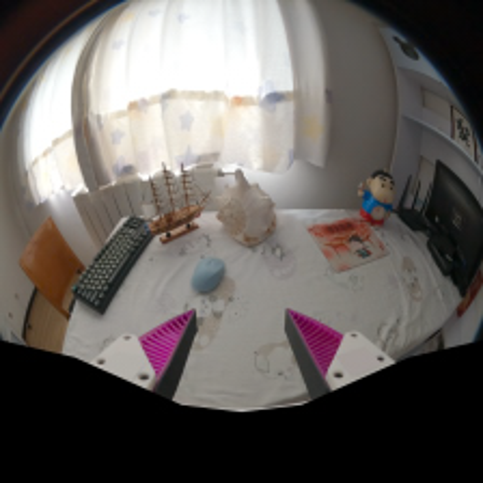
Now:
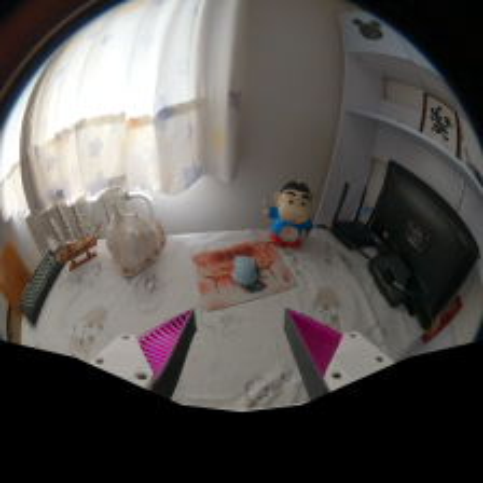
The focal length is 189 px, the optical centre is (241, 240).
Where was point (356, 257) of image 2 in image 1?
[418, 237]
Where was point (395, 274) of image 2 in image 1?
[445, 250]
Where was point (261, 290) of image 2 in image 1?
[369, 255]
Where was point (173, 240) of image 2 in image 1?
[282, 214]
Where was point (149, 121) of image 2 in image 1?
[254, 103]
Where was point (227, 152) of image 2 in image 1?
[323, 140]
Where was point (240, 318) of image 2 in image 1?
[361, 277]
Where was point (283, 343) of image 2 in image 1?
[392, 296]
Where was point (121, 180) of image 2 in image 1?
[212, 157]
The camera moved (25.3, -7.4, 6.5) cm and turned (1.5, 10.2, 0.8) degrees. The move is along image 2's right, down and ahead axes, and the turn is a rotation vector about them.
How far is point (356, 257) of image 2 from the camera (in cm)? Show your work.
Same point in image 1: (418, 237)
Lens distortion: too large to triangulate
Depth ≈ 61.9 cm
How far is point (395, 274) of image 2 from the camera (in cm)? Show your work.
Same point in image 1: (445, 250)
Lens distortion: too large to triangulate
Depth ≈ 45.3 cm
